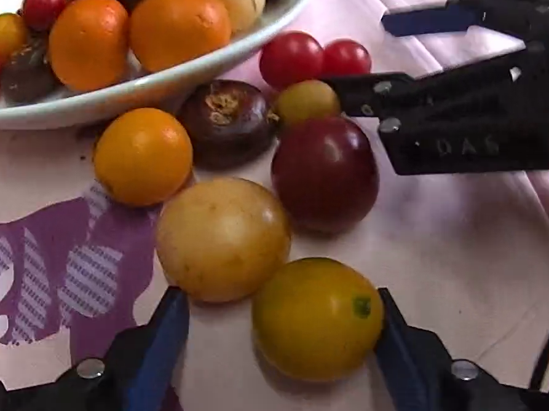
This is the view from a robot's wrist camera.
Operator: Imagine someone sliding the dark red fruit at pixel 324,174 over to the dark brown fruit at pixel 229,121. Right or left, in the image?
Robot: left
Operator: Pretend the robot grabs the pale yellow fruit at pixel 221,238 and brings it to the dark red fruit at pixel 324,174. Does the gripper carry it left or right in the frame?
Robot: right
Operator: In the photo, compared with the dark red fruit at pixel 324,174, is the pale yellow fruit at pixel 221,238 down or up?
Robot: down
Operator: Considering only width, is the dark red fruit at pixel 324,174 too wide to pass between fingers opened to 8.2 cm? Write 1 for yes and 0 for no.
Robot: 0
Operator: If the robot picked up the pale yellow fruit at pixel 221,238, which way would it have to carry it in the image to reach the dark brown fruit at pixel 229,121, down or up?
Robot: up
